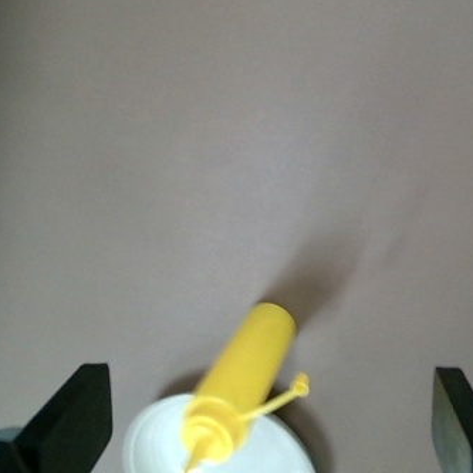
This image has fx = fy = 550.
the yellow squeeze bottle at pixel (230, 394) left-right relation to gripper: Left
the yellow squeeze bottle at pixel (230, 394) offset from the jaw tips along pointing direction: 20.9cm
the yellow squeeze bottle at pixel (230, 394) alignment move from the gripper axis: Left by 4.6cm and down by 11.5cm
